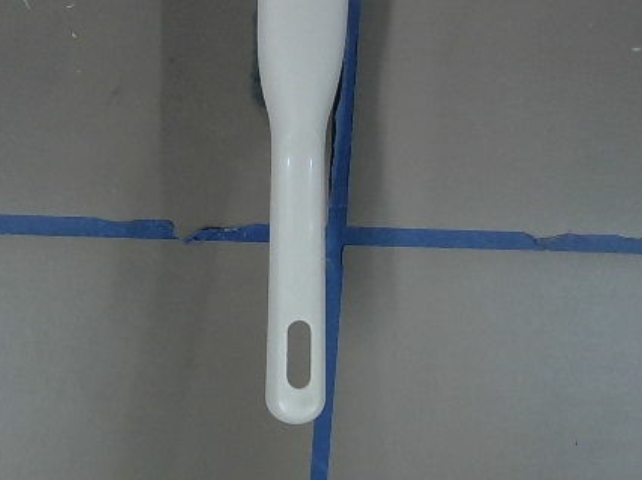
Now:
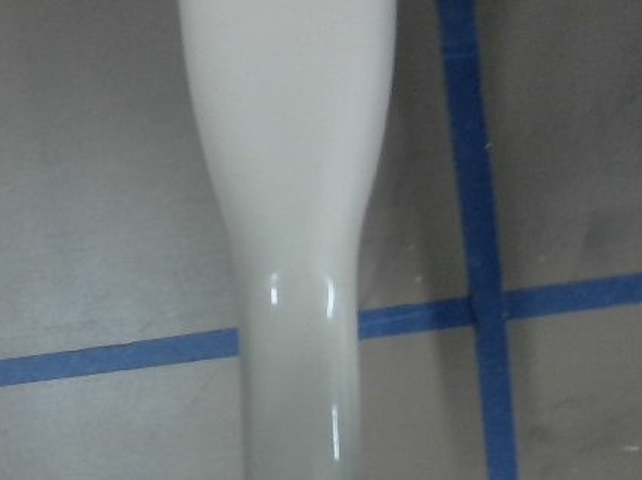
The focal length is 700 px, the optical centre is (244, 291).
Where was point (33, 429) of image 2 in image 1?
out of view
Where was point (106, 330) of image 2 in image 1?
out of view
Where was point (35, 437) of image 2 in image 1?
out of view
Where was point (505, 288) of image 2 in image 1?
out of view
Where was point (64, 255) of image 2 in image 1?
out of view
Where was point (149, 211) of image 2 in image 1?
out of view
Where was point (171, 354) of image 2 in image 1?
out of view
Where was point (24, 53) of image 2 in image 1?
out of view
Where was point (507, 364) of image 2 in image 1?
out of view
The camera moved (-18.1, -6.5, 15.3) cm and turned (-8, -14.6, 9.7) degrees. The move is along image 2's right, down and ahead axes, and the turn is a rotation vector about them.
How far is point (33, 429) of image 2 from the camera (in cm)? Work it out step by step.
Match in image 1: out of view, so can't triangulate
Depth ≈ 25.1 cm
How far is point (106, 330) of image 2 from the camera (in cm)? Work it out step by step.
Match in image 1: out of view, so can't triangulate
Depth ≈ 23.5 cm
